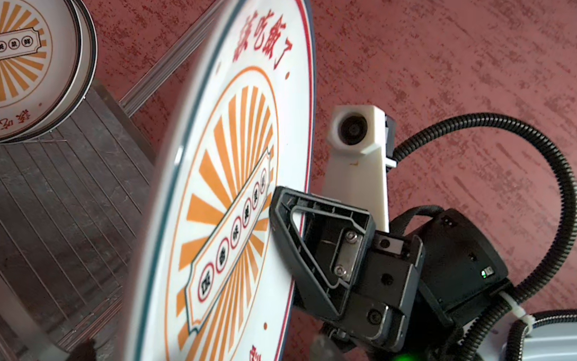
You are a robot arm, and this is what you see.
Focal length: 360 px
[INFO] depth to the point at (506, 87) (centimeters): 75.3
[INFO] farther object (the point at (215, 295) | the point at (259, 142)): point at (259, 142)
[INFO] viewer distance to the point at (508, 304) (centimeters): 29.7
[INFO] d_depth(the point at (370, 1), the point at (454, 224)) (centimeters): 49.4
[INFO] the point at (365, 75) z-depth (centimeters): 79.1
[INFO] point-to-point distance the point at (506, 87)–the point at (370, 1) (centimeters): 29.4
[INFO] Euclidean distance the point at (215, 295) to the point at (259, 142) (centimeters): 6.2
